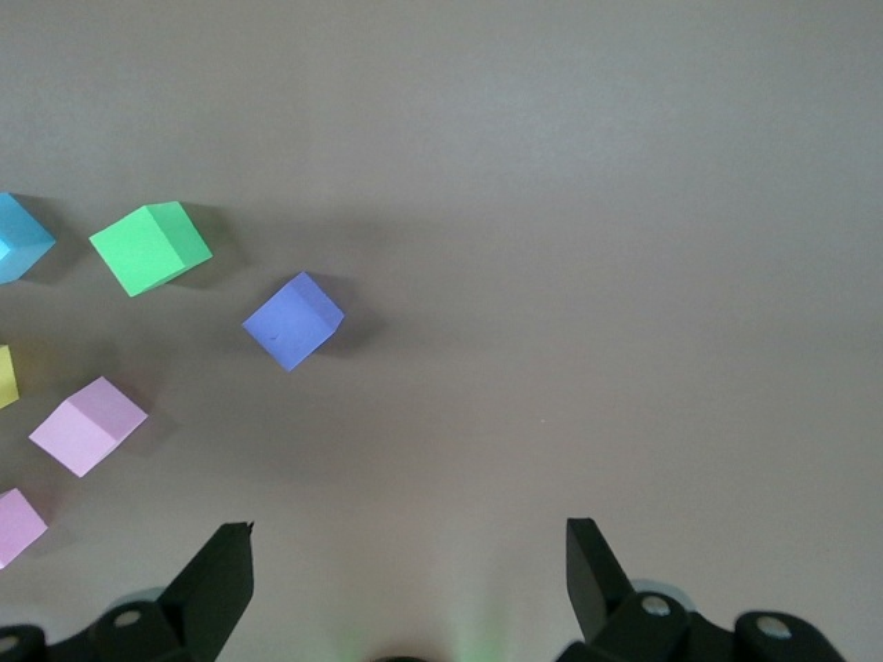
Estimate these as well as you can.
1. From the camera, how far is the green cube (inches)?
18.0 in
2. In the wrist camera, up or down from the end effector centerline, how far is the green cube (inches)?
up by 3.9 in
3. Give the lateral move that would center the gripper on the green cube. Measure in inches.
left by 9.4 in
